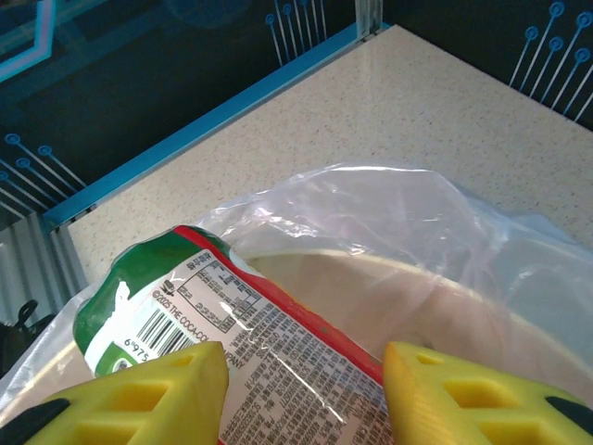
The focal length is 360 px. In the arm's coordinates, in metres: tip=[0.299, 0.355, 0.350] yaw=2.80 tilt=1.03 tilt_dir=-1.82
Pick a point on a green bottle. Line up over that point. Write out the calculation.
Green bottle: pixel (130, 306)
Where the gripper would land: (304, 362)
Offset right in the picture ≈ -0.049 m
Offset up in the picture ≈ 0.015 m
Picture right, in the arm's axes = (cos(yaw), sin(yaw)) = (cos(2.80), sin(2.80)) = (-0.942, 0.335)
Picture up, in the arm's axes = (-sin(yaw), cos(yaw)) = (-0.335, -0.942)
Move = offset right × picture right + offset up × picture up = -0.049 × (-0.942, 0.335) + 0.015 × (-0.335, -0.942) = (0.041, -0.031) m
Target = tip + move = (0.299, 0.355) + (0.041, -0.031) = (0.340, 0.324) m
Length of the move = √(0.041² + (-0.031)²) = 0.051 m
Already lined up (within 0.02 m)? 0.051 ≥ 0.02, so no
